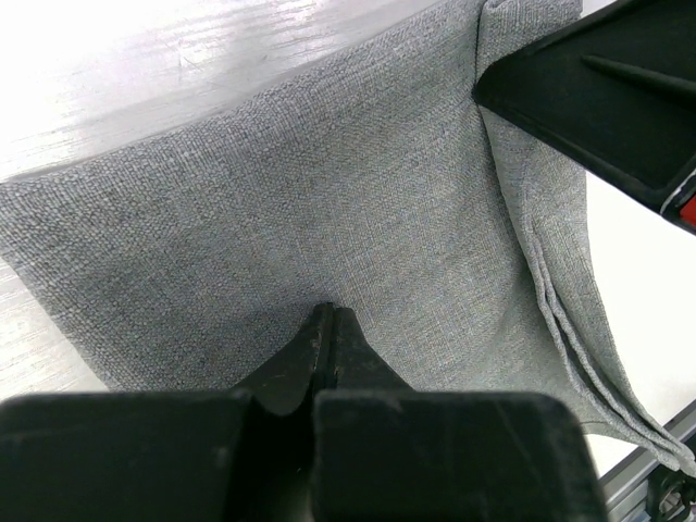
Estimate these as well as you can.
i need the depth for the spot at pixel column 160, row 129
Options: 4in | 7in
4in
Estimate depth: the spot at pixel column 651, row 83.
Options: 4in | 1in | 2in
4in
Find the distance between the spot at pixel column 411, row 201 and the camera.
Options: 4in | 6in
6in
